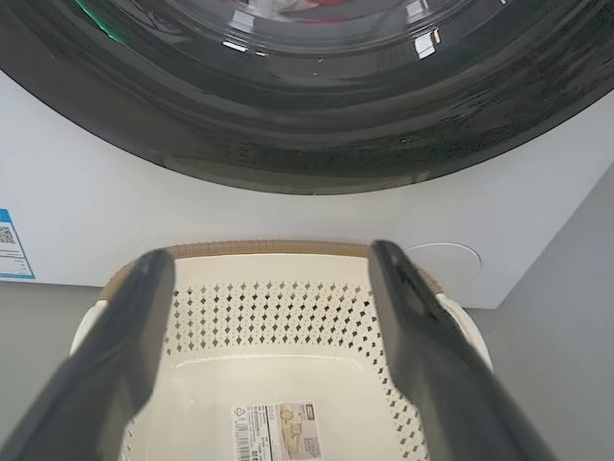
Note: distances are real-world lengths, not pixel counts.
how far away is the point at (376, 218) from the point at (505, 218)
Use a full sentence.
The vector from the point at (505, 218) to the point at (376, 218) has a length of 4.6 inches.

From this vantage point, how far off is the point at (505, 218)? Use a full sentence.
The depth of the point at (505, 218) is 17.5 inches.

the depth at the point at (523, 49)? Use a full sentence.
The camera sees the point at (523, 49) at a depth of 11.1 inches.

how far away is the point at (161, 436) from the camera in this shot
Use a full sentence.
The camera sees the point at (161, 436) at a depth of 17.1 inches.

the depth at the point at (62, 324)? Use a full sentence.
The point at (62, 324) is at a depth of 19.1 inches.

